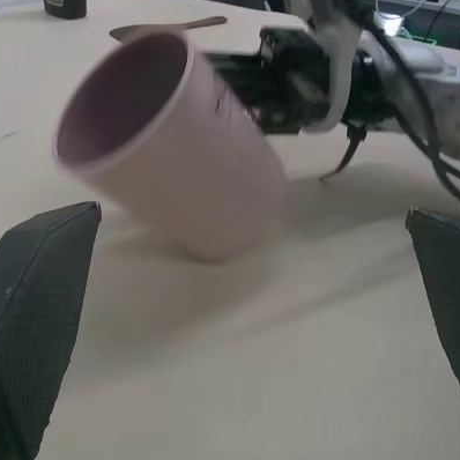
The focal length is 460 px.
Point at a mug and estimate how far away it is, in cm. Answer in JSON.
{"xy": [165, 147], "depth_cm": 18.9}
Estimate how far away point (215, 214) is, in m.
0.227
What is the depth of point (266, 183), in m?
0.241
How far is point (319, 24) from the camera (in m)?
0.243
